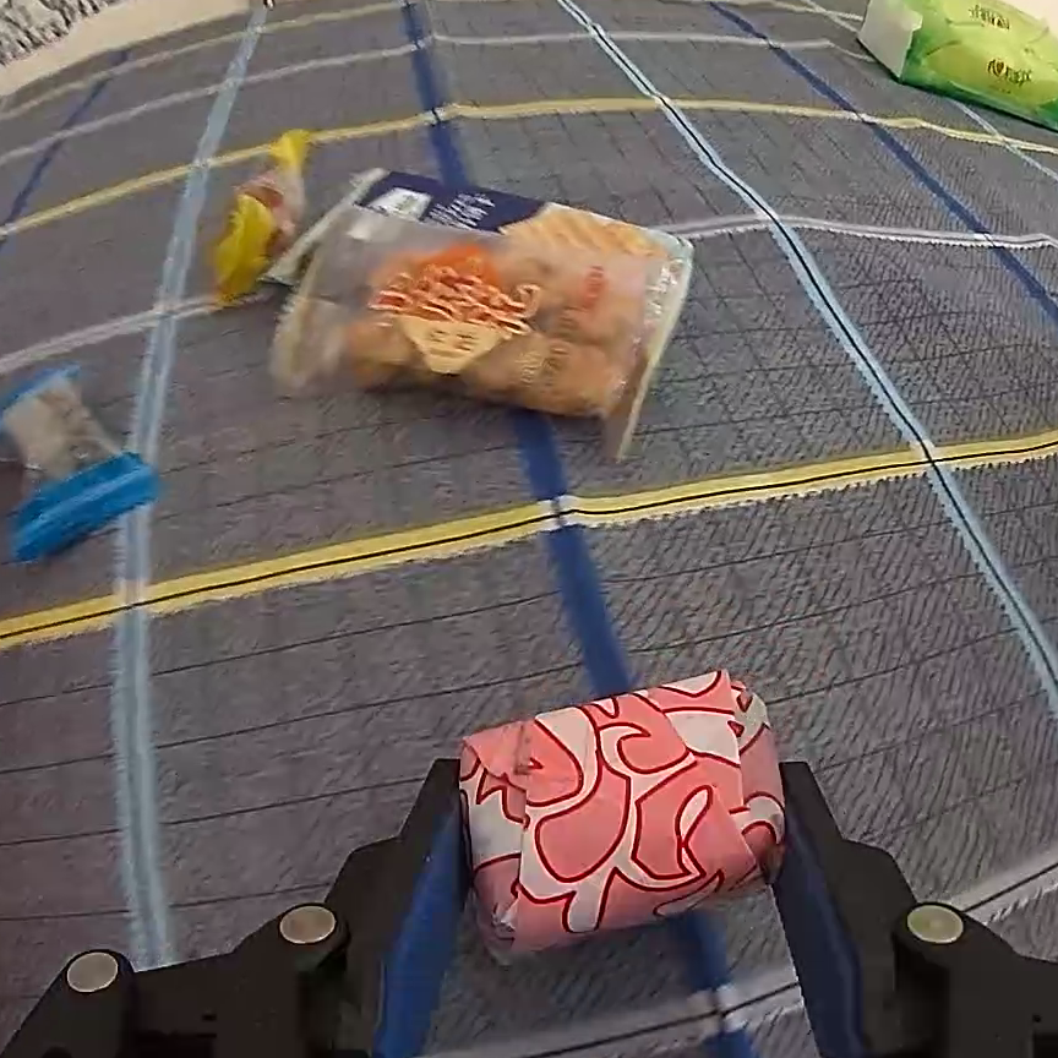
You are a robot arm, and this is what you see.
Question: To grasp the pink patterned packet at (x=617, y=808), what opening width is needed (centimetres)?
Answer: 4.6 centimetres

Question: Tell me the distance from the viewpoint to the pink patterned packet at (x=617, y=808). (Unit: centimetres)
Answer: 10.0 centimetres

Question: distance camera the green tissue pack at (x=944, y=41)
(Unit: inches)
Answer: 12.8 inches

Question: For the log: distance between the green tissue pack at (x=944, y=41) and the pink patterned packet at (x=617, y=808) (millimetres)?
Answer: 457 millimetres

